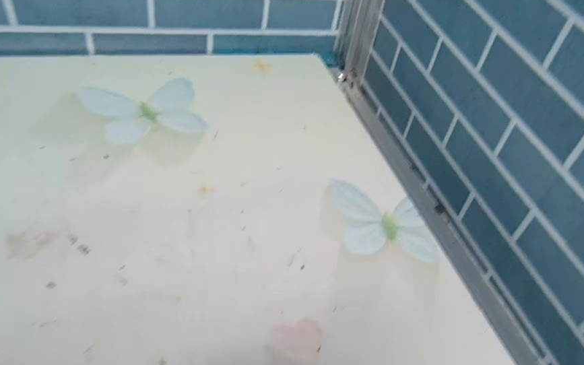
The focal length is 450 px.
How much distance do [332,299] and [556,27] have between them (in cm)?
26.0

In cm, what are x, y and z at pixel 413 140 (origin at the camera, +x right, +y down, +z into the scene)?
(14.6, -4.1, 53.6)

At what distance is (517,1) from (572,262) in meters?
0.207

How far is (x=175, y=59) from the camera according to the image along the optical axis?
0.516m

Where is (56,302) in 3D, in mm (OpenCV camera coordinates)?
(-151, 76, 300)

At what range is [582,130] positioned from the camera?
1.107ft

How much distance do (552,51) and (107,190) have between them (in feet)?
1.195

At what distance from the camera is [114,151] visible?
0.408 metres

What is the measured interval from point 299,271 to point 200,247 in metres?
0.077

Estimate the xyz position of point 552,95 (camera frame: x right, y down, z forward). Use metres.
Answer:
(0.209, -0.062, 0.360)

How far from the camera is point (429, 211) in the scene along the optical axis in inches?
18.45

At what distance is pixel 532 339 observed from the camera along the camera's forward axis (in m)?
0.386

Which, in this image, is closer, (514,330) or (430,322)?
(430,322)

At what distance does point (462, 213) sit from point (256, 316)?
258mm

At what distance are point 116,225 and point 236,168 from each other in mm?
114

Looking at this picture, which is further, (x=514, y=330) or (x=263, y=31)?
(x=263, y=31)

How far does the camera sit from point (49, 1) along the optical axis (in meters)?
0.477

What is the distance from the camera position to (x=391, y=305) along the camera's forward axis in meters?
0.339

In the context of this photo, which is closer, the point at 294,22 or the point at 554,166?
the point at 554,166

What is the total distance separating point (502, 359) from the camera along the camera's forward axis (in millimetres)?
318

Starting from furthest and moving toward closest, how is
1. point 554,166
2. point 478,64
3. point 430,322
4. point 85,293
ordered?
1. point 478,64
2. point 554,166
3. point 430,322
4. point 85,293

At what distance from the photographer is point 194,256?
34.3 cm

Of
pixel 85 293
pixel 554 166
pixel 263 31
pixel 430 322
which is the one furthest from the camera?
pixel 263 31
